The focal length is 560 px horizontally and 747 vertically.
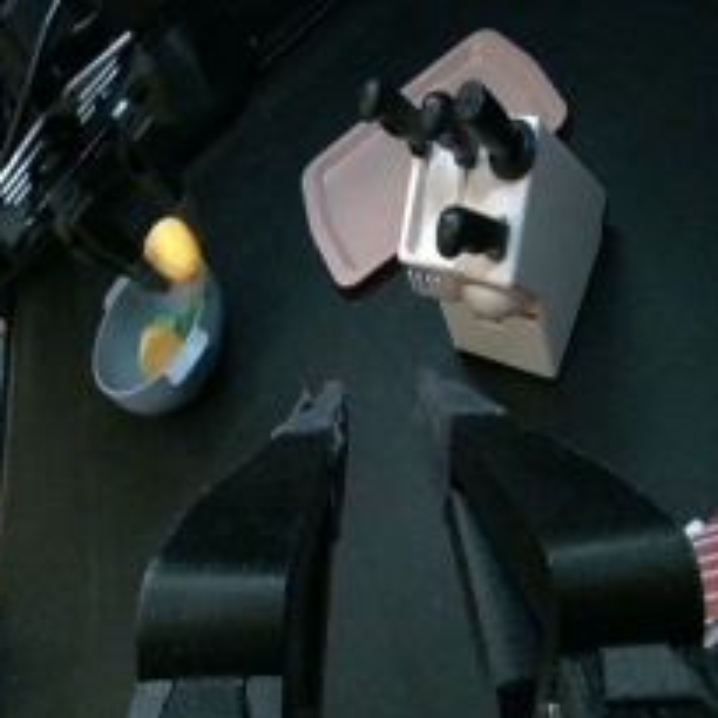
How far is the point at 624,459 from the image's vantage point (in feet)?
1.071

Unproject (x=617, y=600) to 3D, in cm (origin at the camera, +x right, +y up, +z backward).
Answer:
(2.6, -1.8, -5.6)

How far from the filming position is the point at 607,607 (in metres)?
0.056

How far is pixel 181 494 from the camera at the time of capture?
46.6cm

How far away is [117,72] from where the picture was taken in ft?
1.233

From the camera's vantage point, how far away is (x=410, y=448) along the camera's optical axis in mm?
394

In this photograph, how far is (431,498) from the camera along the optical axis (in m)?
0.371

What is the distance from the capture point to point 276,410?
46.1cm

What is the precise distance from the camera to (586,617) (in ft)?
0.186

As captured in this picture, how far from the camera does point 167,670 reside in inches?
2.27
